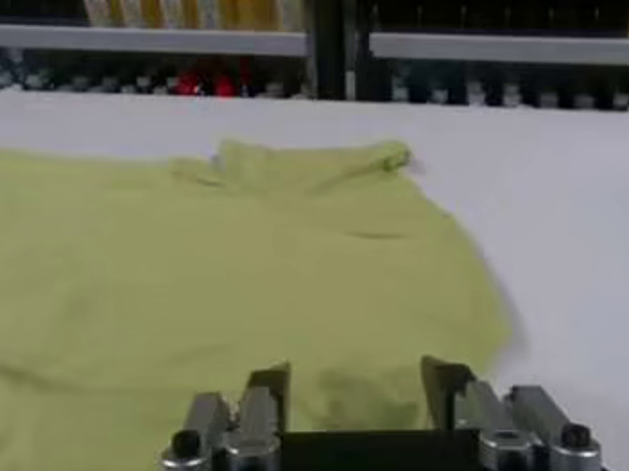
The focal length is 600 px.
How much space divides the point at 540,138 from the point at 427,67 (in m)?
0.775

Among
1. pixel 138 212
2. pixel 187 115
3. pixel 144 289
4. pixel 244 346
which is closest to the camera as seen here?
pixel 244 346

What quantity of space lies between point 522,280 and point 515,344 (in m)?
0.057

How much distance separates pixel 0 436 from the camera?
27.2cm

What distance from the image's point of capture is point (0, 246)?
1.321 ft

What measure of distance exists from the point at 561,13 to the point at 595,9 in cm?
5.4

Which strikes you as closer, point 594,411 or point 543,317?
point 594,411

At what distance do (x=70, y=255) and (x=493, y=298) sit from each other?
265 mm

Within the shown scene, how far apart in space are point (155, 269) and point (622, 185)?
34.2 centimetres

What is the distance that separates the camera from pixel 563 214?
0.407 m

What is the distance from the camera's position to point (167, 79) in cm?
132.0

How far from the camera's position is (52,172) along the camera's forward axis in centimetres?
48.5

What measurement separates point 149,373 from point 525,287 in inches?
8.48

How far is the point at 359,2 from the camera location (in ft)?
3.268

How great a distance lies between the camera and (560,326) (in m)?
0.316

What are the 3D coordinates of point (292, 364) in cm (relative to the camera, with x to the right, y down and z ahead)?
(-1.1, 6.5, 29.9)

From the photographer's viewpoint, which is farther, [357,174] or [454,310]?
[357,174]

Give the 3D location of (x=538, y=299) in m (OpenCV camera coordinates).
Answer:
(0.129, 0.037, 0.335)

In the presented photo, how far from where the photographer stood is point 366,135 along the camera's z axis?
1.720 ft

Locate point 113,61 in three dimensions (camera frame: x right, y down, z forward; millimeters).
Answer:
(-457, -396, 1389)

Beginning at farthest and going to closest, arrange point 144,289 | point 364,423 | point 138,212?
point 138,212
point 144,289
point 364,423

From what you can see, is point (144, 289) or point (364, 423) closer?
point (364, 423)

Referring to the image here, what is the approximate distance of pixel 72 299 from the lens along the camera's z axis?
1.154ft
